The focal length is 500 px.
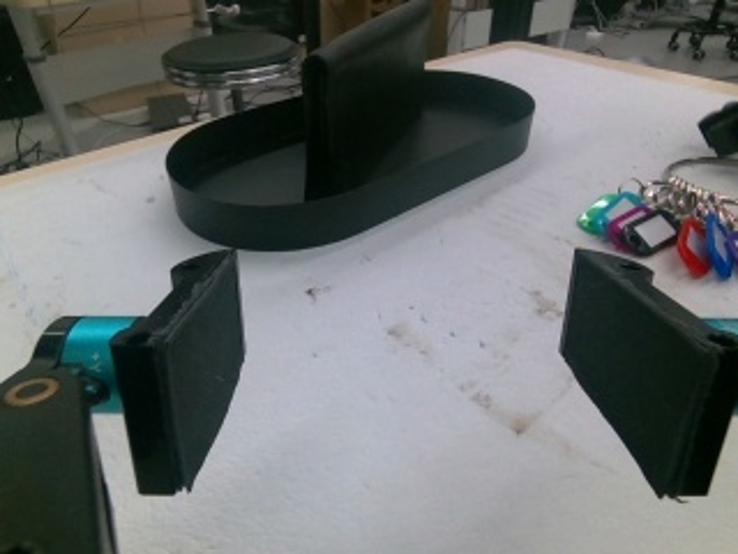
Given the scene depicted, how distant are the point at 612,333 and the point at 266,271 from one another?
207 millimetres

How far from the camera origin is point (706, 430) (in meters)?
0.072

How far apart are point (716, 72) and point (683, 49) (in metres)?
0.455

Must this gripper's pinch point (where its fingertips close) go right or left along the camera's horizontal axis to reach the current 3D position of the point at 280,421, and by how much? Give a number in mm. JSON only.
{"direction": "left", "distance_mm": 42}

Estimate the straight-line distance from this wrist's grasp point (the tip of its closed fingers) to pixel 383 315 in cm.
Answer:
13.1

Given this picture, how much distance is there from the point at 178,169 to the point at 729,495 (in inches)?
13.15

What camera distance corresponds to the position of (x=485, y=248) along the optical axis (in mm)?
288

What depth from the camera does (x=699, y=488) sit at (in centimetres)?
7.6

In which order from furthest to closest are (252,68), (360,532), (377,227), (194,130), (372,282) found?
(252,68), (194,130), (377,227), (372,282), (360,532)

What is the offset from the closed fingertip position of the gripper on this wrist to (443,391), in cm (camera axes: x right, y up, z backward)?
(2.3, -3.9, -9.3)

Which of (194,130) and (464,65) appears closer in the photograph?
(194,130)

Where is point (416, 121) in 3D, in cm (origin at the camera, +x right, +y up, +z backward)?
(4.1, 13.6, -43.9)

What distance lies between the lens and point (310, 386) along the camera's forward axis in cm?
20.9

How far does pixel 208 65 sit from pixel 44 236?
86.8 cm

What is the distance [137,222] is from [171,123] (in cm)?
198.3

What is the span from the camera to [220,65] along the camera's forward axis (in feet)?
3.450

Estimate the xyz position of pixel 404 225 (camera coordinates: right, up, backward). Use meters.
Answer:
(0.022, 0.032, -0.308)

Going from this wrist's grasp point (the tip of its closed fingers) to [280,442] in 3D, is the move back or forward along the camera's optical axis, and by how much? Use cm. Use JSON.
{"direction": "forward", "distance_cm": 7.4}

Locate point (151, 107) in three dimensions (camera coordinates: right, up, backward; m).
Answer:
(-0.966, 0.751, -2.192)

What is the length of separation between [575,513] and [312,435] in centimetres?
9.5

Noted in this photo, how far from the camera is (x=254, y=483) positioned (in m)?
0.175

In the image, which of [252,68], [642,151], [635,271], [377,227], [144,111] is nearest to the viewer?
[635,271]

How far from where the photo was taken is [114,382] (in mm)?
77

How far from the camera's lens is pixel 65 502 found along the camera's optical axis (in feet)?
0.157

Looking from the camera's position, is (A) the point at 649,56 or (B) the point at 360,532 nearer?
(B) the point at 360,532

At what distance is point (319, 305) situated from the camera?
0.250 meters
